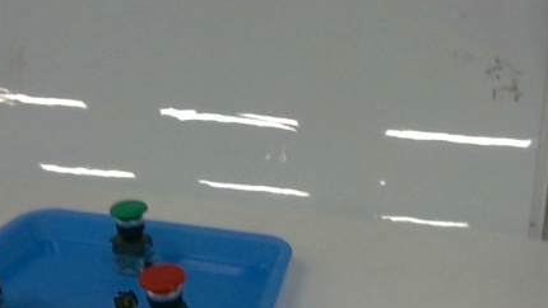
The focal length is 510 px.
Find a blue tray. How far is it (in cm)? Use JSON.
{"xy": [50, 261], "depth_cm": 57.1}
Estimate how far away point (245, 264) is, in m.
0.585
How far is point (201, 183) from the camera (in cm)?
77.0
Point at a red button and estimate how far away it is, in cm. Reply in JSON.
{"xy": [163, 278], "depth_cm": 42.1}
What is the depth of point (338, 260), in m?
0.617
